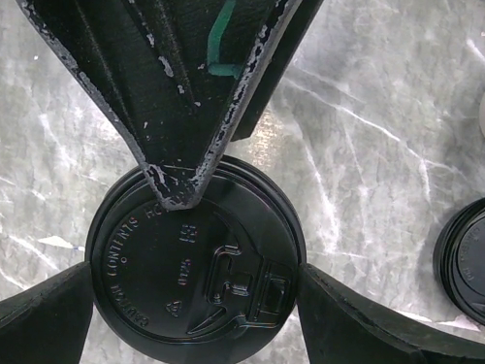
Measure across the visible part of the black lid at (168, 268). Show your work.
Actual span ≈ 8.2 cm
Opposite edges: (93, 279), (304, 251)
Span in the image = √((304 − 93)² + (279 − 251)²) = 213 px
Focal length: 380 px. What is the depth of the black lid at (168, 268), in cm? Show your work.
Depth = focal length × actual span / span in the image = 380 × 8.2 / 213 = 14.6 cm
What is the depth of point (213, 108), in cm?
9.7
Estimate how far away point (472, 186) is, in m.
0.265
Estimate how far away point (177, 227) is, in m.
0.143
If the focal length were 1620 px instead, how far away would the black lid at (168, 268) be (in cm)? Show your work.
Depth = focal length × actual span / span in the image = 1620 × 8.2 / 213 = 62.4 cm
